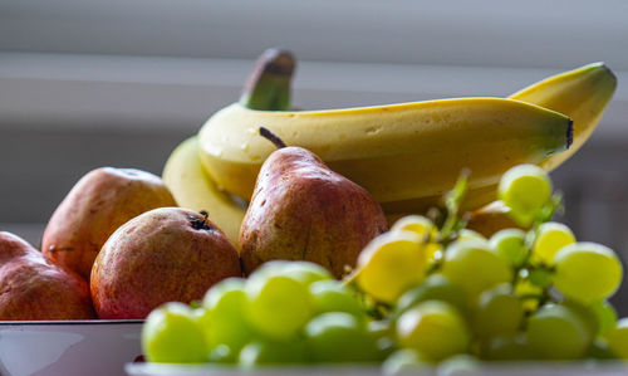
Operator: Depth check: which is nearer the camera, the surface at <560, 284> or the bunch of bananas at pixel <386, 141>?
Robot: the surface at <560, 284>
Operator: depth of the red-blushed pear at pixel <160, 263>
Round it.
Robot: 43 centimetres
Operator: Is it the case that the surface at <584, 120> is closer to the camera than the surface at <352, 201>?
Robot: no
